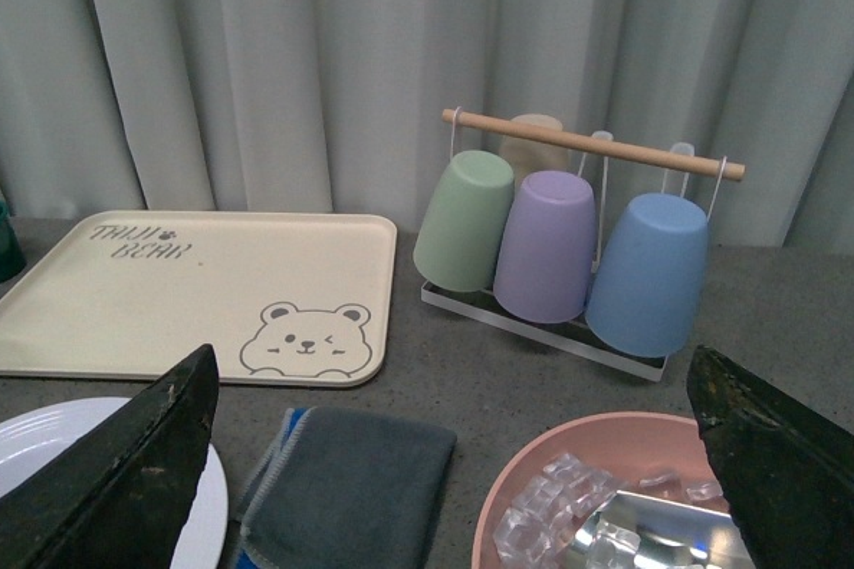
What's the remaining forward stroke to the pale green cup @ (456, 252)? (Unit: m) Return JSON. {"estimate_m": 0.336}
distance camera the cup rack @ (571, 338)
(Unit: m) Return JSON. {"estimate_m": 0.500}
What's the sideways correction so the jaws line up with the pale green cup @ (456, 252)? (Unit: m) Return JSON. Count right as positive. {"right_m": 0.043}
